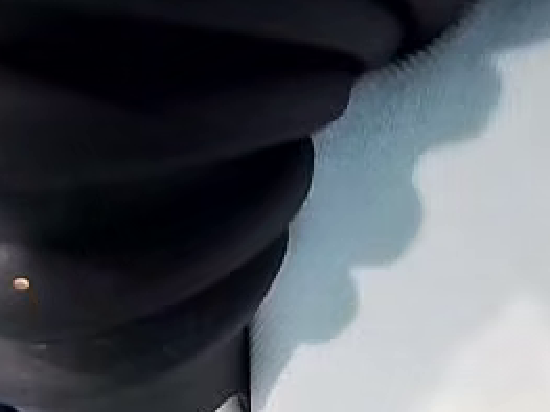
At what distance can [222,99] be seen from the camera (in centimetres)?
5.2

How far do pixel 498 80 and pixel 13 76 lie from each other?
0.183 feet

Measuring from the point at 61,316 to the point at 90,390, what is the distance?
1.3cm

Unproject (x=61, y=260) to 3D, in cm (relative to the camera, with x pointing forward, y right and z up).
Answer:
(5.9, -1.8, -0.5)

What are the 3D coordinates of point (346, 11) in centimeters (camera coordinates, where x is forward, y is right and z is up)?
(5.6, 0.6, 1.6)

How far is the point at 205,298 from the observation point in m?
0.075

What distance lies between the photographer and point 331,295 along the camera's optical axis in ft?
0.290

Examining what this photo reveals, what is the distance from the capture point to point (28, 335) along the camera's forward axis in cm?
7.0

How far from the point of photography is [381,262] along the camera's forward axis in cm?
8.5

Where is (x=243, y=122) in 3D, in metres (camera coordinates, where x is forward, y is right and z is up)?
(0.054, -0.002, 0.007)

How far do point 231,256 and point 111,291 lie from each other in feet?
0.039

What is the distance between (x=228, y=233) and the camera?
0.063 meters

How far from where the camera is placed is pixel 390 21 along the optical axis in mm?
62

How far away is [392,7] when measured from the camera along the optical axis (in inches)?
2.49

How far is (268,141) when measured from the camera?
0.193ft
